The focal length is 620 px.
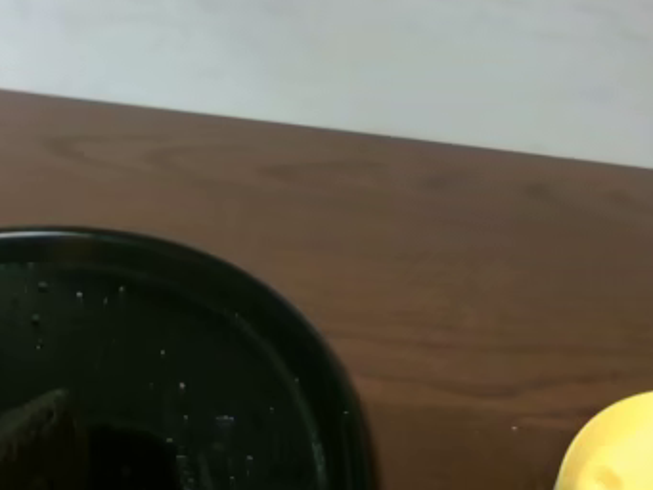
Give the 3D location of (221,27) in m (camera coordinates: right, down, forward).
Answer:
(-0.096, -0.202, 0.579)

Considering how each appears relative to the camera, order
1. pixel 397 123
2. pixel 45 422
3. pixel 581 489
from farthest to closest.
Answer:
pixel 397 123, pixel 581 489, pixel 45 422

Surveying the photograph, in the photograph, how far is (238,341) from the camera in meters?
0.35

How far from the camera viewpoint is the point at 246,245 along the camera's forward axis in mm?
440

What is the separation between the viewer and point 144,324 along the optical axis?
1.189 feet

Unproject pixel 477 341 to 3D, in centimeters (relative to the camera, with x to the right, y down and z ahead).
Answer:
(9.1, 5.8, 36.8)

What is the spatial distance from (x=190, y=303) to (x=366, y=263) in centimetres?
12.3

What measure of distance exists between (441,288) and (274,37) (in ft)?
0.99

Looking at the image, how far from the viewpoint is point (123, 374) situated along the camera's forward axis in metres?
0.33

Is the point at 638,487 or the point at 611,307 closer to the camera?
the point at 638,487

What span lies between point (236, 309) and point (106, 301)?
0.251ft

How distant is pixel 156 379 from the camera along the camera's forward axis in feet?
1.08

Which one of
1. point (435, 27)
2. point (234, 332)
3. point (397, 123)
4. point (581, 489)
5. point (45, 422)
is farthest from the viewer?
point (397, 123)

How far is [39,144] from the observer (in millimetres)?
553

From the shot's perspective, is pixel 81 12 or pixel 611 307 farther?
pixel 81 12

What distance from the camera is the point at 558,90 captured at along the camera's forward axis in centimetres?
56.7

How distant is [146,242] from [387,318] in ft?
0.52

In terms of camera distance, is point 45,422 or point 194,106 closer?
point 45,422

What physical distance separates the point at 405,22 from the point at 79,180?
0.31m

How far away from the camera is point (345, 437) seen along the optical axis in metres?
0.29

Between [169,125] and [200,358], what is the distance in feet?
1.08

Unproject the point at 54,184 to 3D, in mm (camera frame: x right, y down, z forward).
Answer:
(-208, -47, 497)

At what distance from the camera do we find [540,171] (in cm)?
57.3
